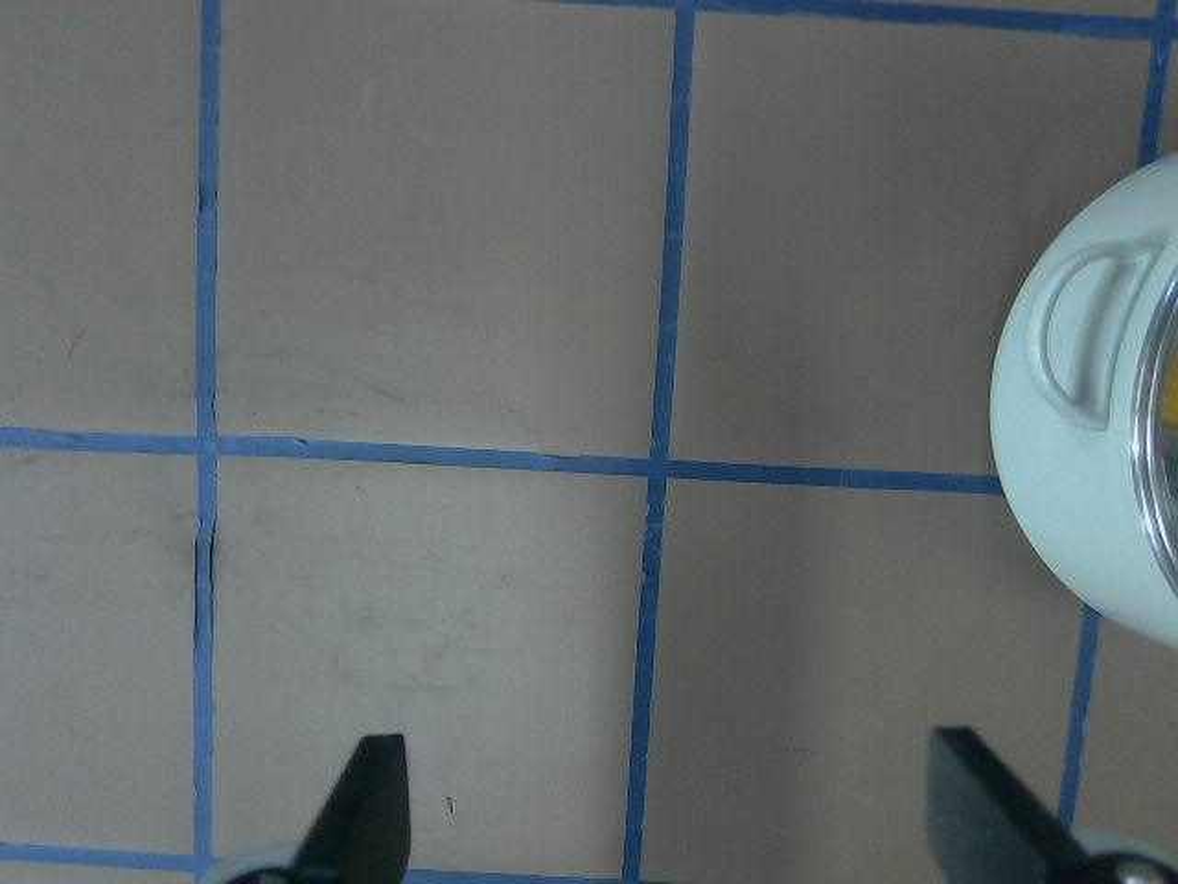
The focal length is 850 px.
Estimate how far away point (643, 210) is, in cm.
44.1
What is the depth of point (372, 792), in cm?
12.6
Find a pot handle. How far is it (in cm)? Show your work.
Location: (1131, 258)
Endpoints: (1056, 410), (1105, 244)
Span in pixels = sqrt((1105 - 1056)^2 + (410 - 244)^2) = 173 px
Real span ≈ 6.8 cm
Distance = focal length * real span / span in pixels = 850 * 6.8 / 173 = 33.4 cm
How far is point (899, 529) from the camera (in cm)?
45.7
